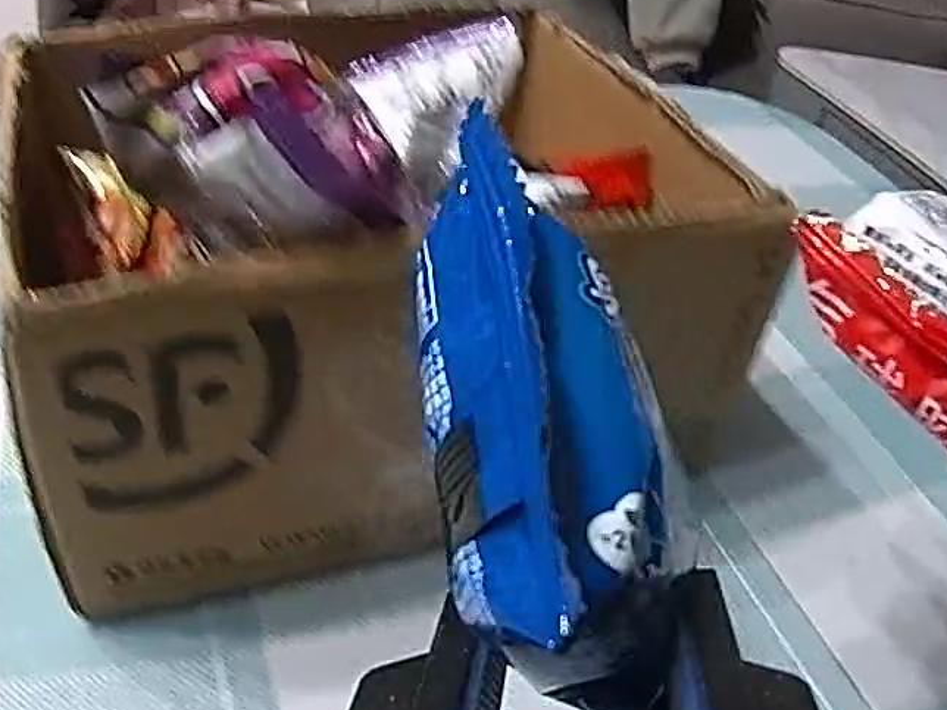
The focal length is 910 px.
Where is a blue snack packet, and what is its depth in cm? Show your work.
Position in the image: (540, 415)
Edge pixels: (431, 451), (658, 416)
Size in the image = √((658 - 431)² + (451 - 416)²) = 230 px
Physical size ≈ 2.8 cm
Distance from the camera = focal length × physical size / size in the image = 910 × 2.8 / 230 = 11.1 cm
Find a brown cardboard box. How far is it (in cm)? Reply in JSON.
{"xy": [213, 428], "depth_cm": 22.0}
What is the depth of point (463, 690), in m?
0.092
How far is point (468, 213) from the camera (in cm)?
12.4
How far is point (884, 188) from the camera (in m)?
0.636
